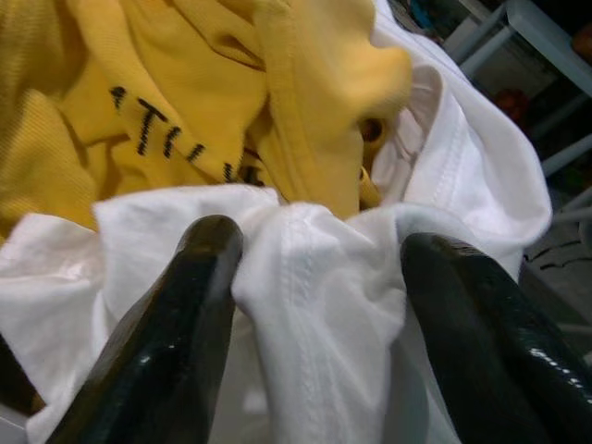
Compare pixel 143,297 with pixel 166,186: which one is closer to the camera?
Pixel 143,297.
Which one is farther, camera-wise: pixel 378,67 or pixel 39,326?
Pixel 378,67.
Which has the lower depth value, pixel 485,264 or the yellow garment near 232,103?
Pixel 485,264.
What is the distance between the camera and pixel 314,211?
~0.100 m.
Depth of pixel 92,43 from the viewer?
~0.128 m.
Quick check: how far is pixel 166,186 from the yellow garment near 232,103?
~0.041 m.
